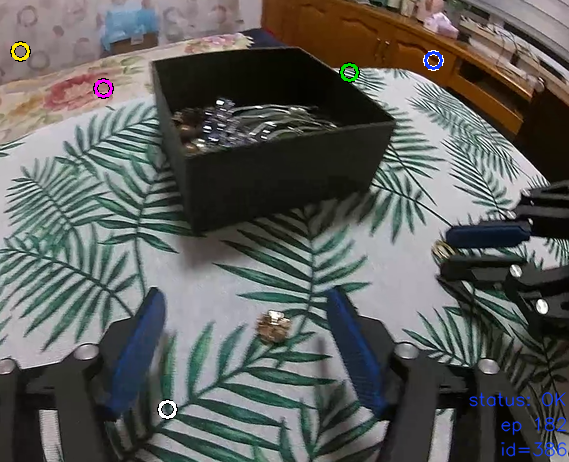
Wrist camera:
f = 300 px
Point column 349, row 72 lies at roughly 331 mm from the camera.
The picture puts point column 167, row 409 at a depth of 105 mm.
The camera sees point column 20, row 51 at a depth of 1029 mm.
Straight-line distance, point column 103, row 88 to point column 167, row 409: 1057 mm.
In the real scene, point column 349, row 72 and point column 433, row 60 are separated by 1074 mm, point to point.
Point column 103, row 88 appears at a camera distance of 807 mm.
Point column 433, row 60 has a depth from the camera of 1052 mm.
